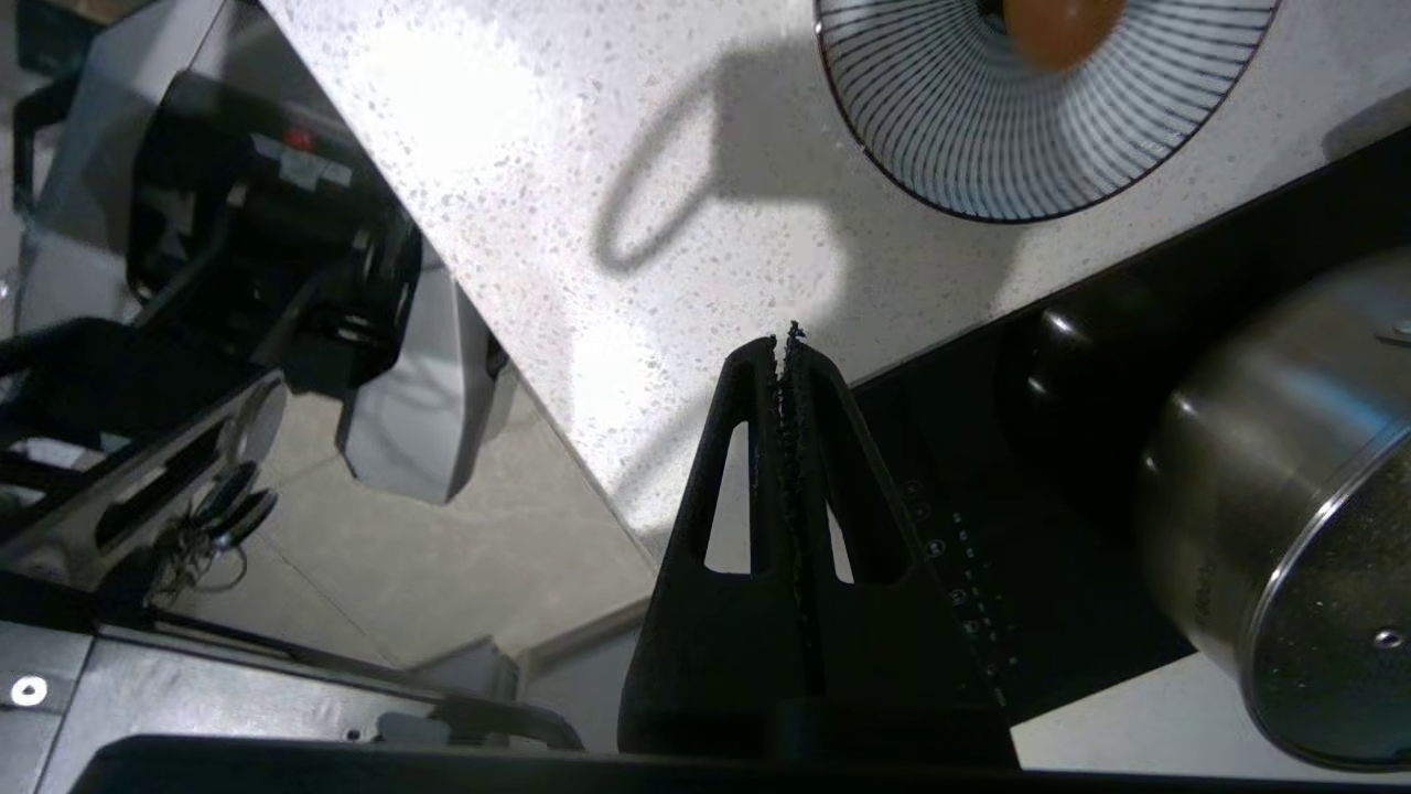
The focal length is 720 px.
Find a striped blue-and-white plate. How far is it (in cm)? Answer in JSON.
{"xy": [993, 132], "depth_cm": 29.7}
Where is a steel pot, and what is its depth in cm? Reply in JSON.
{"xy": [1291, 497], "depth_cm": 27.5}
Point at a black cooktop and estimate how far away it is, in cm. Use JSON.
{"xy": [993, 363], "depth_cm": 35.8}
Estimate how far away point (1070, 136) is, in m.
0.298
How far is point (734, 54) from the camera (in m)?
0.279
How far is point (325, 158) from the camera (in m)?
0.864
